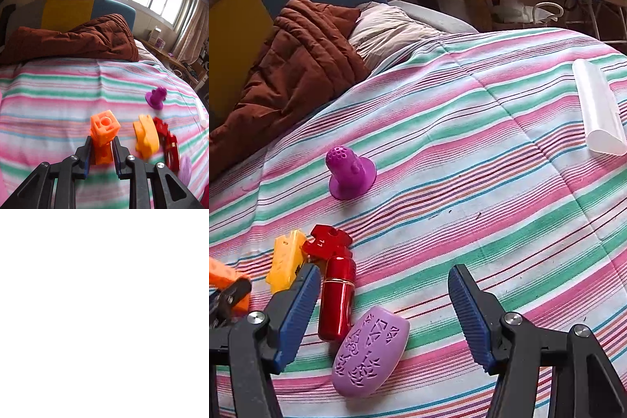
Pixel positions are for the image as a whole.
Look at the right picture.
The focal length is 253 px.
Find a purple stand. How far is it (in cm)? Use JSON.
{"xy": [351, 172], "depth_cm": 24.8}
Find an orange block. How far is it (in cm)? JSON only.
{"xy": [217, 275], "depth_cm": 20.1}
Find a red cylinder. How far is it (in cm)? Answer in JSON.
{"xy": [338, 295], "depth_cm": 18.0}
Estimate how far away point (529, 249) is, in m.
0.17
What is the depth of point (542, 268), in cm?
15.5
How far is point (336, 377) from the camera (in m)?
0.14
